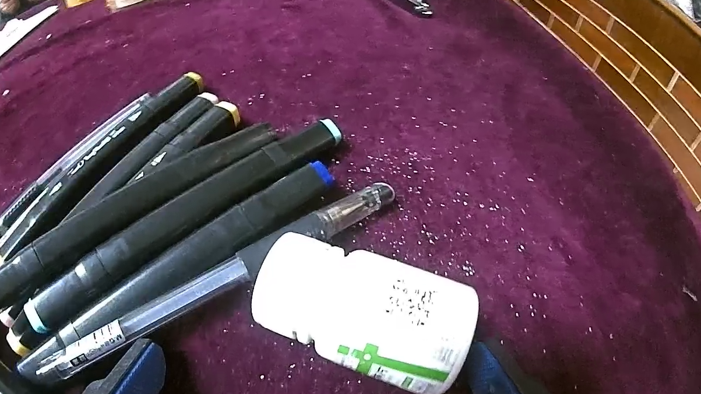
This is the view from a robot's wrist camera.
the small white bottle at (388, 320) span across	1.2 inches
measured distance the small white bottle at (388, 320) to the black marker at (268, 209)	2.5 inches
deeper object, the black marker at (268, 209) vs the small white bottle at (388, 320)	the black marker
